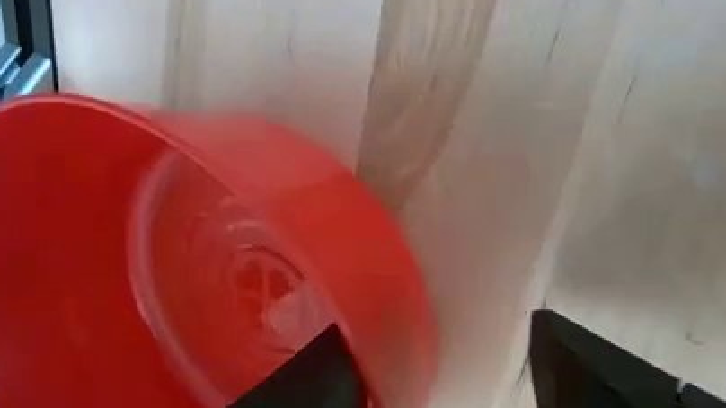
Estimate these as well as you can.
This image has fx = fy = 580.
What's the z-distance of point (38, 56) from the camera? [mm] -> 171 mm.
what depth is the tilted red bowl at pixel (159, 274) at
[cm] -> 17.0 cm.
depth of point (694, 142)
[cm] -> 9.4 cm.
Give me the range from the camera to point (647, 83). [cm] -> 9.6 cm.
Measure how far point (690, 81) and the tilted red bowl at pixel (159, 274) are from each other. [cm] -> 14.2 cm.
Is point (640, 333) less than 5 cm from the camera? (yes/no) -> No.
